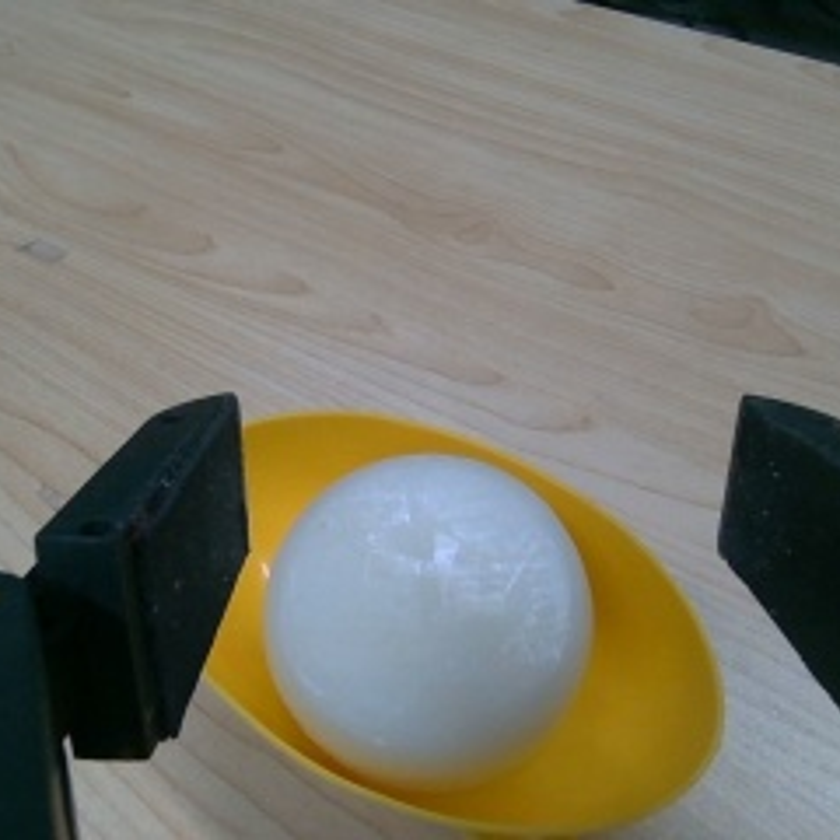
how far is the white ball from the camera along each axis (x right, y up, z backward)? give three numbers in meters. (0.001, -0.034, -0.142)
